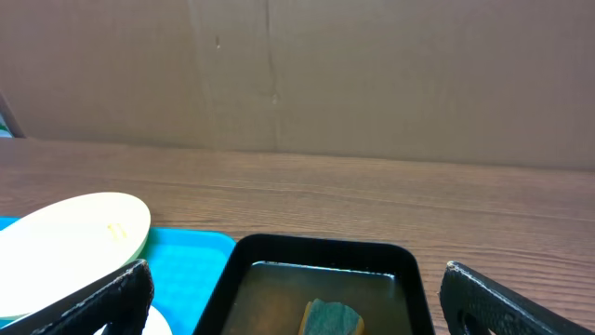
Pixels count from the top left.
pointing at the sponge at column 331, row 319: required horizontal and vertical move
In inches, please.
Move the gripper 1.3 in to the right and 6.5 in down.
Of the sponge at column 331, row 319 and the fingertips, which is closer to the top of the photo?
The fingertips are closer to the top edge than the sponge at column 331, row 319.
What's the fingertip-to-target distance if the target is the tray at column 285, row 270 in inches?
About 10.2 in.
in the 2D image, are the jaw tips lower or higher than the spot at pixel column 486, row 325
The jaw tips are higher in the 2D image.
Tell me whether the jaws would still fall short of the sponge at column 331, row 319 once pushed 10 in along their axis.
no
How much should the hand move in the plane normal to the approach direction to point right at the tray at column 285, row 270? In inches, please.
To center the tray at column 285, row 270 on the tool axis, the gripper moves 0.4 in to the left and 7.0 in down.
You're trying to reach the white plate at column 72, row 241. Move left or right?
Going by the photo, left.
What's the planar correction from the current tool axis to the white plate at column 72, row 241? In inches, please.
Aligning the claw with the white plate at column 72, row 241 in gripper coordinates takes 11.1 in to the left and 6.8 in down.
